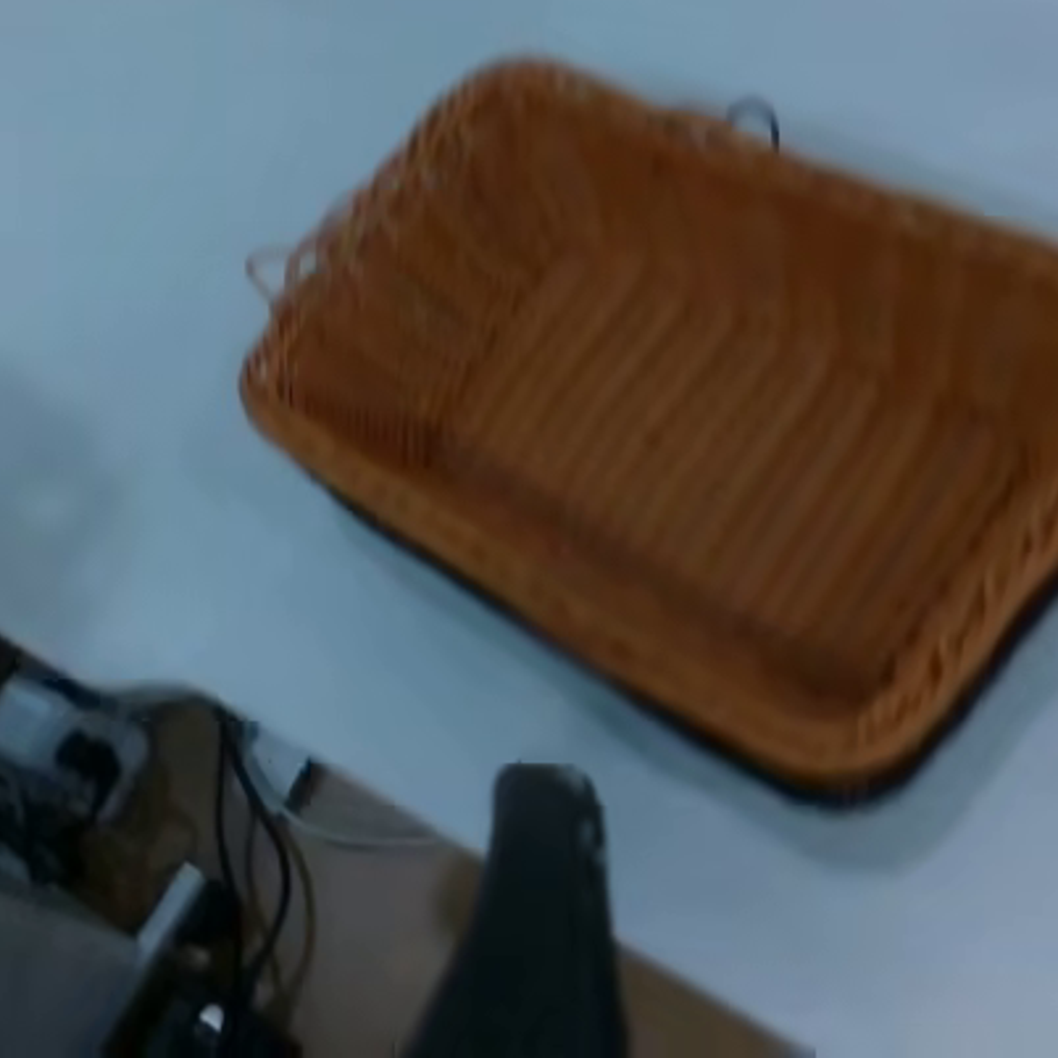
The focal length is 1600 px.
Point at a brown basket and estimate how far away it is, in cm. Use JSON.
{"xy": [711, 403], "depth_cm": 65.1}
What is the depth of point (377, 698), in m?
0.675
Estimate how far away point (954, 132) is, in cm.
69.9
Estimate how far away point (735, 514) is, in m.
0.628
